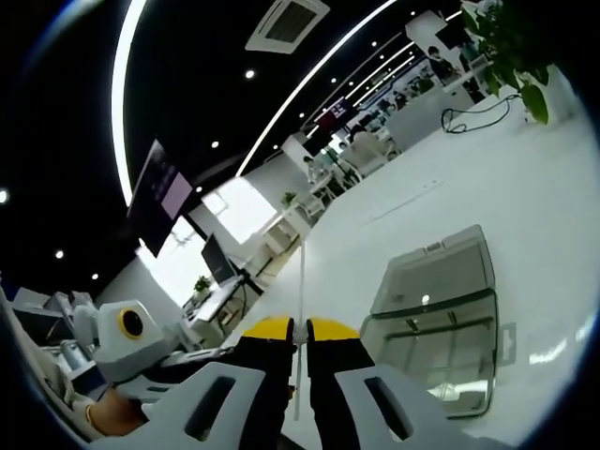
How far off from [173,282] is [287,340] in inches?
191.21

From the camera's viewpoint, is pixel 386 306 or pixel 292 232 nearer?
pixel 386 306

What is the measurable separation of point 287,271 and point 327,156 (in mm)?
3400

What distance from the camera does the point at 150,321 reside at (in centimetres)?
13.0

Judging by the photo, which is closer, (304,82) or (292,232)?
(304,82)

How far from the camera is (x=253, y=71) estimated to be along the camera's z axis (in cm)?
269.3

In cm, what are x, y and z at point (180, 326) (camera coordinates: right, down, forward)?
(-152.1, 123.6, 195.5)

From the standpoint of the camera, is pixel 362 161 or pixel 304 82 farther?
pixel 304 82

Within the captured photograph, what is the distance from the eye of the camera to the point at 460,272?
174mm

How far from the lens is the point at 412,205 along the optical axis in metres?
0.448

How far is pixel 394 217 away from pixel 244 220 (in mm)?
5102

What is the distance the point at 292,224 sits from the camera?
4220 mm

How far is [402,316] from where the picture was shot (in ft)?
0.634

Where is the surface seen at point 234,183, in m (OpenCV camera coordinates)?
(-1.936, -1.355, 5.519)

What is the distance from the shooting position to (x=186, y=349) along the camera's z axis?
171.6 cm

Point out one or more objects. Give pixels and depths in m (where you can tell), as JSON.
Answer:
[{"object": "divider", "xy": [301, 281]}, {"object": "box", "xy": [441, 309], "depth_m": 0.157}]

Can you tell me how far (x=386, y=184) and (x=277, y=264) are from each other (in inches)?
157.96

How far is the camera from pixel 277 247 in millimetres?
4832
